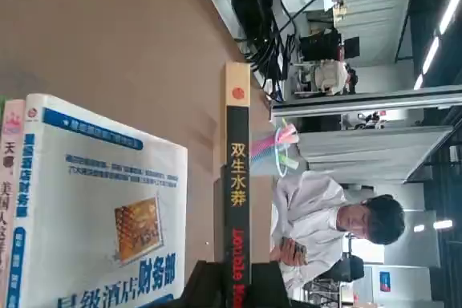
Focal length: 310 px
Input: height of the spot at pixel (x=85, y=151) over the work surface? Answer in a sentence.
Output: Its height is 4.9 cm.
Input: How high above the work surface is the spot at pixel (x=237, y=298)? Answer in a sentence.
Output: Its height is 17.8 cm.
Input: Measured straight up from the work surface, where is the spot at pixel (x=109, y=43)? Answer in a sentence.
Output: It's 0.0 cm up.
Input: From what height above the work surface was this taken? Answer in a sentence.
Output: The camera is at 22.5 cm.
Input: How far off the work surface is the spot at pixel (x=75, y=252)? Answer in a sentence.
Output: It's 4.7 cm up.
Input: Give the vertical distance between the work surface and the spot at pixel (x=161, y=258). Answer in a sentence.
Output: Its height is 4.6 cm.
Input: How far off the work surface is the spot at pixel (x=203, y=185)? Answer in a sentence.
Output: Its height is 0.0 cm.
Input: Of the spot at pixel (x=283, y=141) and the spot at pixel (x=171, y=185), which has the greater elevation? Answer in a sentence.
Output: It's the spot at pixel (x=283, y=141).
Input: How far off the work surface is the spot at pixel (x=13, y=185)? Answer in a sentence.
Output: It's 3.1 cm up.
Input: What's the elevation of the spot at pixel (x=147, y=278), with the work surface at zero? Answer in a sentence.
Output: It's 4.6 cm up.
